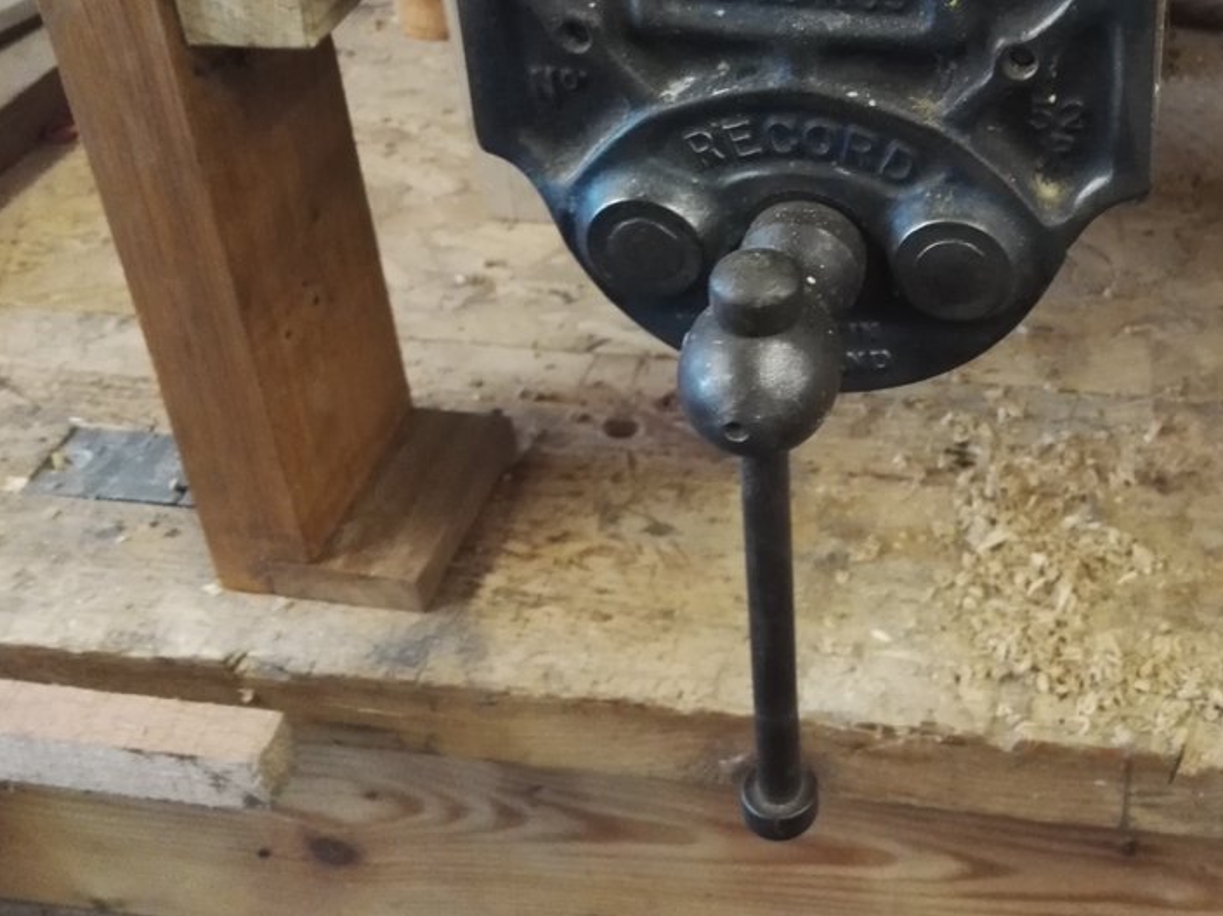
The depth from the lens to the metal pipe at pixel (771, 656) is 71 centimeters.
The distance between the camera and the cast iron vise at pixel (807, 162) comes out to 69 centimeters.
